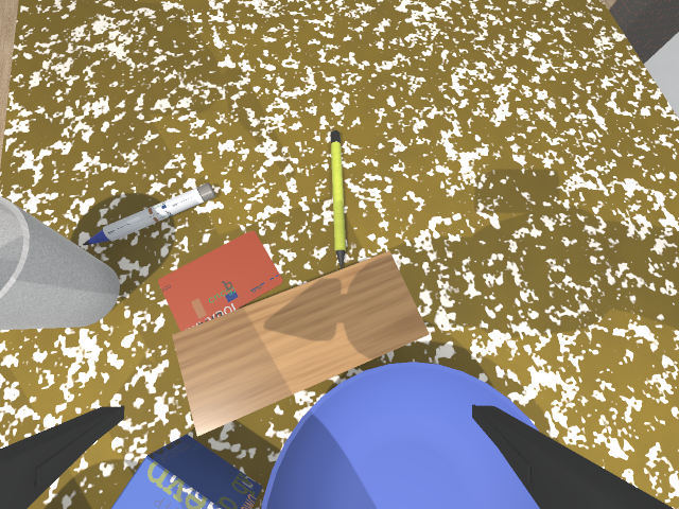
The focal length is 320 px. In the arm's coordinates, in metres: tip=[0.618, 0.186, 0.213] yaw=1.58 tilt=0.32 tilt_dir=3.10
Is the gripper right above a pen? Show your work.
Pen: at (337, 197)
Going straight down, the gripper lands at: (315, 380)
Error right in the picture ~ 0.016 m
Error up in the picture ~ 0.147 m
Picture right, in the arm's axes = (cos(yaw), sin(yaw)) = (cos(1.58), sin(1.58)) = (-0.009, 1.000)
Picture up, in the arm's axes = (-sin(yaw), cos(yaw)) = (-1.000, -0.009)
Move = error right * picture right + error up * picture up = 0.016 * (-0.009, 1.000) + 0.147 * (-1.000, -0.009) = (-0.147, 0.015) m
Target = tip + move = (0.618, 0.186) + (-0.147, 0.015) = (0.471, 0.201) m
Length of the move = sqrt((-0.147)**2 + 0.015**2) = 0.148 m
Lined up (within 0.02 m)? 0.148 >= 0.02, so no
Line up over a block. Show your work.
Block: at (295, 340)
Going straight down, the gripper lands at: (315, 380)
Error right in the picture ~ -0.011 m
Error up in the picture ~ 0.025 m
Picture right, in the arm's axes = (cos(yaw), sin(yaw)) = (cos(1.58), sin(1.58)) = (-0.009, 1.000)
Picture up, in the arm's axes = (-sin(yaw), cos(yaw)) = (-1.000, -0.009)
Move = error right * picture right + error up * picture up = -0.011 * (-0.009, 1.000) + 0.025 * (-1.000, -0.009) = (-0.025, -0.011) m
Target = tip + move = (0.618, 0.186) + (-0.025, -0.011) = (0.593, 0.175) m
Length of the move = sqrt((-0.025)**2 + (-0.011)**2) = 0.027 m
Lined up to begin with (within 0.02 m)? 0.027 >= 0.02, so no
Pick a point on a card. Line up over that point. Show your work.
Card: at (220, 281)
Going straight down, the gripper lands at: (315, 380)
Error right in the picture ~ -0.078 m
Error up in the picture ~ 0.075 m
Picture right, in the arm's axes = (cos(yaw), sin(yaw)) = (cos(1.58), sin(1.58)) = (-0.009, 1.000)
Picture up, in the arm's axes = (-sin(yaw), cos(yaw)) = (-1.000, -0.009)
Move = error right * picture right + error up * picture up = -0.078 * (-0.009, 1.000) + 0.075 * (-1.000, -0.009) = (-0.074, -0.079) m
Target = tip + move = (0.618, 0.186) + (-0.074, -0.079) = (0.544, 0.107) m
Length of the move = sqrt((-0.074)**2 + (-0.079)**2) = 0.108 m
Lined up to begin with (within 0.02 m)? 0.108 >= 0.02, so no
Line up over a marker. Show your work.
Marker: at (153, 214)
Going straight down, the gripper lands at: (315, 380)
Error right in the picture ~ -0.135 m
Error up in the picture ~ 0.127 m
Picture right, in the arm's axes = (cos(yaw), sin(yaw)) = (cos(1.58), sin(1.58)) = (-0.009, 1.000)
Picture up, in the arm's axes = (-sin(yaw), cos(yaw)) = (-1.000, -0.009)
Move = error right * picture right + error up * picture up = -0.135 * (-0.009, 1.000) + 0.127 * (-1.000, -0.009) = (-0.126, -0.136) m
Target = tip + move = (0.618, 0.186) + (-0.126, -0.136) = (0.492, 0.050) m
Length of the move = sqrt((-0.126)**2 + (-0.136)**2) = 0.185 m
Lined up to begin with (within 0.02 m)? 0.185 >= 0.02, so no
